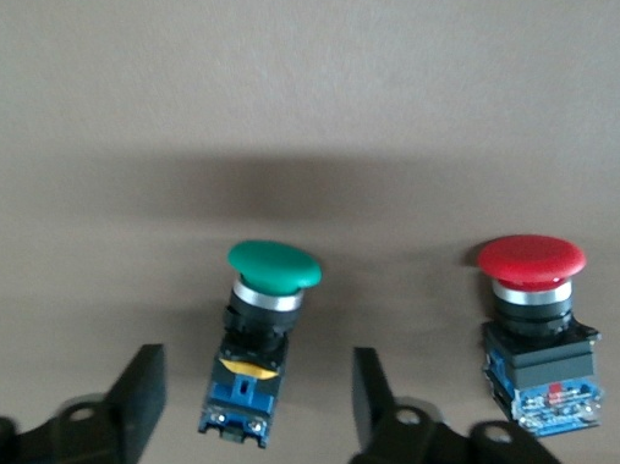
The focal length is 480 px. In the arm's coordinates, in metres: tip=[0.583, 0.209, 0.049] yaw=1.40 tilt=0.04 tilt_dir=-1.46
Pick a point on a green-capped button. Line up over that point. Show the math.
Green-capped button: at (274, 269)
Spot straight below the gripper: (268, 336)
Error right in the image ≈ 0.002 m
Error up in the image ≈ 0.028 m
Image right, in the arm's axes = (cos(yaw), sin(yaw)) = (cos(1.40), sin(1.40)) = (0.170, 0.985)
Image up, in the arm's axes = (-sin(yaw), cos(yaw)) = (-0.985, 0.170)
Move = error right * image right + error up * image up = 0.002 * (0.170, 0.985) + 0.028 * (-0.985, 0.170) = (-0.027, 0.007) m
New position = tip + move = (0.583, 0.209) + (-0.027, 0.007) = (0.556, 0.216) m
Distance to move = sqrt((-0.027)^2 + 0.007^2) = 0.028 m
Lined up already (within 0.02 m)? 0.028 >= 0.02, so no
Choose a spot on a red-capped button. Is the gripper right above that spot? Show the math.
Red-capped button: at (527, 263)
Spot straight below the gripper: (268, 336)
Error right in the image ≈ 0.102 m
Error up in the image ≈ 0.031 m
Image right, in the arm's axes = (cos(yaw), sin(yaw)) = (cos(1.40), sin(1.40)) = (0.170, 0.985)
Image up, in the arm's axes = (-sin(yaw), cos(yaw)) = (-0.985, 0.170)
Move = error right * image right + error up * image up = 0.102 * (0.170, 0.985) + 0.031 * (-0.985, 0.170) = (-0.013, 0.106) m
New position = tip + move = (0.583, 0.209) + (-0.013, 0.106) = (0.570, 0.315) m
Distance to move = sqrt((-0.013)^2 + 0.106^2) = 0.107 m
Lined up (within 0.02 m)? 0.107 >= 0.02, so no
